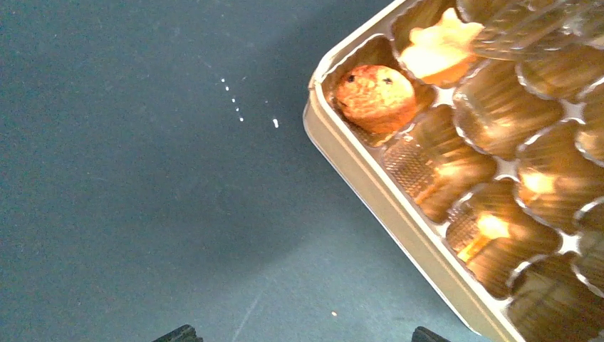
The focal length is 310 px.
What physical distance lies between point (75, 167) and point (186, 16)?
0.365 ft

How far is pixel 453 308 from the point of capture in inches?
6.97

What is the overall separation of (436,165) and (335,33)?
0.103 metres

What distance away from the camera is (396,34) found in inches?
5.94

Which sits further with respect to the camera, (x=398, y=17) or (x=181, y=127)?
(x=181, y=127)

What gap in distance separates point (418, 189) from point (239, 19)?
0.494 feet

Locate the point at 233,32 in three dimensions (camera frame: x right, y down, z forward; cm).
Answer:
(-4.4, -8.7, 19.1)

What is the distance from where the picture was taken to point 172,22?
18.9 cm

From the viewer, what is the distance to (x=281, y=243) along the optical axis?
0.589 feet

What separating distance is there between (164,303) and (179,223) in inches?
1.76

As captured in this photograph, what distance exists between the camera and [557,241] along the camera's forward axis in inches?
6.19

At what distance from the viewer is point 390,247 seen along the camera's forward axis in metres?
0.184

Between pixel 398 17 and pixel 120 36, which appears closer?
pixel 398 17

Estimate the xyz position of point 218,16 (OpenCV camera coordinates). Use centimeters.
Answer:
(-5.4, -9.8, 19.2)

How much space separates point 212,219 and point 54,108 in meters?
0.113

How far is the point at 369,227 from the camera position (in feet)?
0.604

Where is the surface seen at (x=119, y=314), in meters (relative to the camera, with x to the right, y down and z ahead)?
(-0.102, 0.078, 0.169)

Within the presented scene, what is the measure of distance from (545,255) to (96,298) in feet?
0.787

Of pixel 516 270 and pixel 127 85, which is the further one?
pixel 127 85

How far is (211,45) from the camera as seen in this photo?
0.189 metres

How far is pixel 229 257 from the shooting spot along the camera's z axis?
17.7cm
